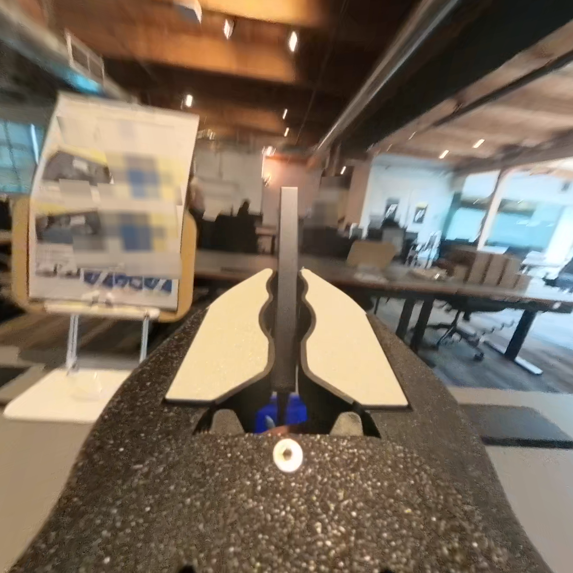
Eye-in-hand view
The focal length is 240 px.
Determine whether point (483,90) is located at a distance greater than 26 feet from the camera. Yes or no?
No
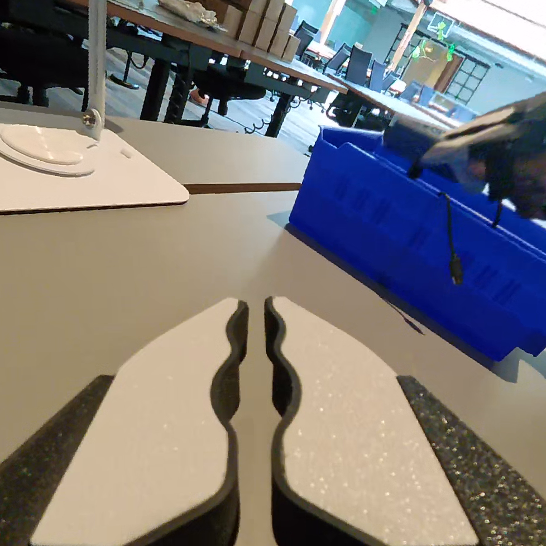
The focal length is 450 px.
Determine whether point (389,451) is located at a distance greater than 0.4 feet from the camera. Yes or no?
No
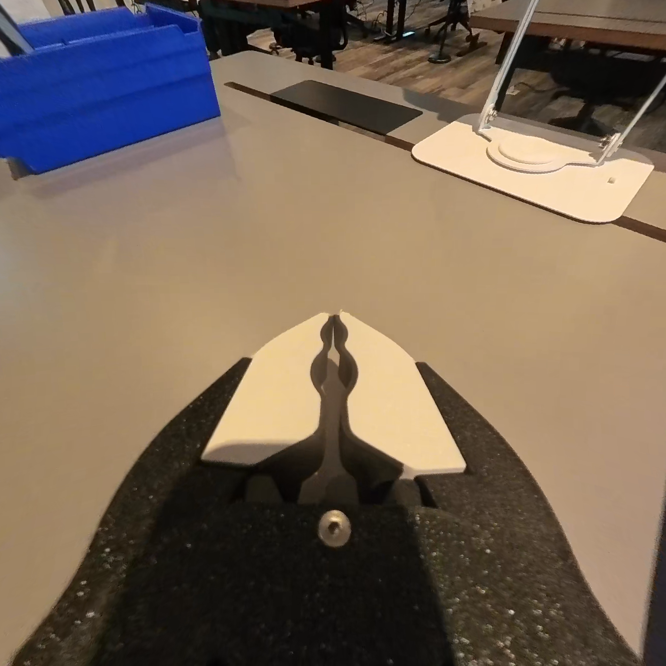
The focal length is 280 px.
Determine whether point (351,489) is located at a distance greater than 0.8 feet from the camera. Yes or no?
No
